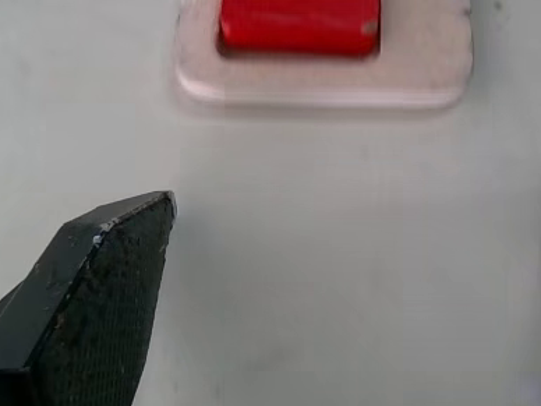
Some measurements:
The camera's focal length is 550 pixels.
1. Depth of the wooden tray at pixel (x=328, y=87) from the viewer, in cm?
About 10.5 centimetres from the camera.
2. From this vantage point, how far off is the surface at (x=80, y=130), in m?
It's 0.112 metres away.
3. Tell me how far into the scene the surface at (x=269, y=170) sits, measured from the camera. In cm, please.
The camera is 10.6 centimetres from the surface at (x=269, y=170).
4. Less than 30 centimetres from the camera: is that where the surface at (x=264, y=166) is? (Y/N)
Y
